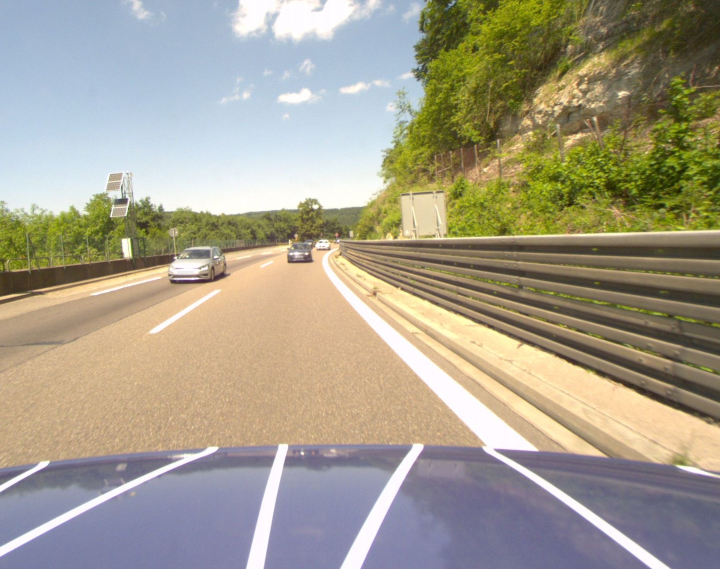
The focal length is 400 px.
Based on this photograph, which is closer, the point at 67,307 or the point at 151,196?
the point at 67,307

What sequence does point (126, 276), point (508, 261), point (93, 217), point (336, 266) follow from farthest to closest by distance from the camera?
1. point (93, 217)
2. point (336, 266)
3. point (126, 276)
4. point (508, 261)

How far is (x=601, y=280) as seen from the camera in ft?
13.3

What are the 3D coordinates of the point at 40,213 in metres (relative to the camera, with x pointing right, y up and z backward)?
(-29.82, 6.45, -31.82)

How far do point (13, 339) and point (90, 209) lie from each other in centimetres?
3334

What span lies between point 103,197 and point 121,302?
30.3 metres

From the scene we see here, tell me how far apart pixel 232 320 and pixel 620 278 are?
22.2ft

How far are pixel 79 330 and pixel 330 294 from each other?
682 cm

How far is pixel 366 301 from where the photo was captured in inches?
423

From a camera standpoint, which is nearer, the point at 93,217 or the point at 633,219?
the point at 633,219

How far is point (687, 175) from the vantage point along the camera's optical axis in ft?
25.7

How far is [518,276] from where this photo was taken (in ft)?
17.3

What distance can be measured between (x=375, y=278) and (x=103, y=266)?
507 inches

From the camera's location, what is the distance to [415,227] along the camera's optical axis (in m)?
11.6

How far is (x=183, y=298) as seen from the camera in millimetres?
11469

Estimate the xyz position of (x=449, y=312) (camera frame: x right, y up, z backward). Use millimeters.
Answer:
(1513, -475, -7832)

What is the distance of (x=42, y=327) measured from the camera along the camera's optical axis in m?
7.37

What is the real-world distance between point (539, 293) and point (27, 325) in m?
9.68

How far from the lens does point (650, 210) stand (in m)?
8.55

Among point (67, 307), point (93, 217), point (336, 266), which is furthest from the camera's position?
point (93, 217)

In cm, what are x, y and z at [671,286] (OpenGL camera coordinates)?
(219, 1, -341)

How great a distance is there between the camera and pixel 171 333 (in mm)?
7059

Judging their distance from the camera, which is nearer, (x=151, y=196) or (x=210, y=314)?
(x=210, y=314)
